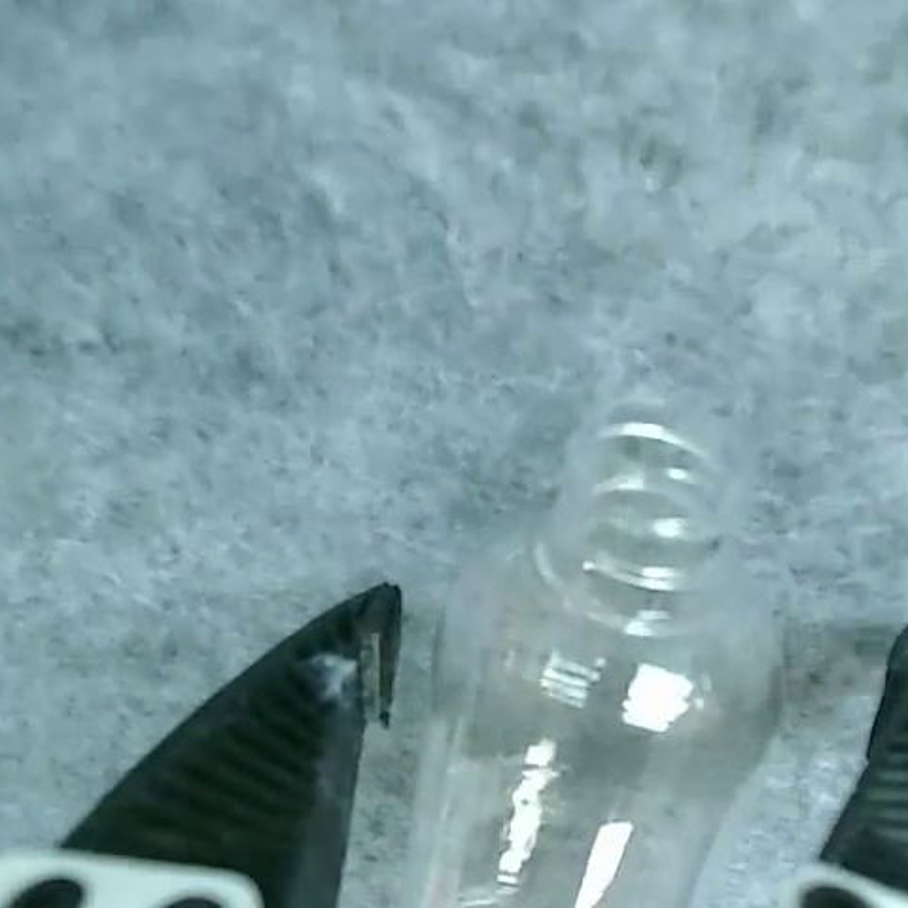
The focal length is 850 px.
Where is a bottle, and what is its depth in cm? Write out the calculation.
Location: (606, 661)
Edges: (437, 640), (780, 686)
Apparent size = √((780 − 437)² + (686 − 640)²) = 346 px
Physical size ≈ 4.9 cm
Distance = focal length × physical size ÷ apparent size = 850 × 4.9 ÷ 346 = 12.0 cm
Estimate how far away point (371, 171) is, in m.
0.097
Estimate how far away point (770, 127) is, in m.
0.090
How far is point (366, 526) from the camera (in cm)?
12.0
